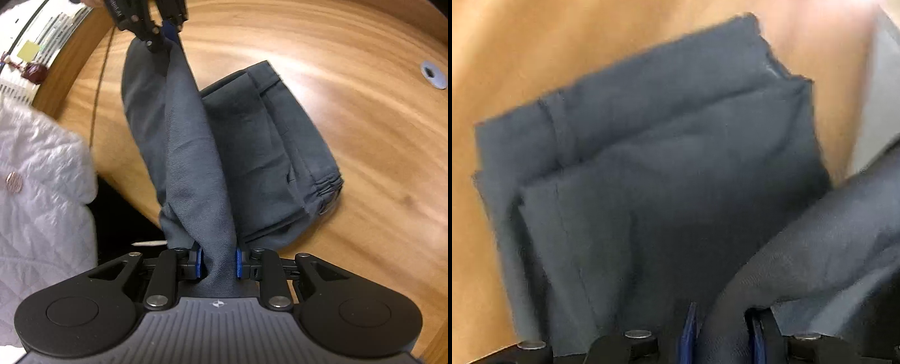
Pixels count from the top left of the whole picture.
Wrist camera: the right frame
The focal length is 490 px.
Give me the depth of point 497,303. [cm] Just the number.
23.0
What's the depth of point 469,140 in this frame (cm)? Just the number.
22.8
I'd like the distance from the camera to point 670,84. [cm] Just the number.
27.1
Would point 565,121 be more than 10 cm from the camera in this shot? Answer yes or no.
Yes
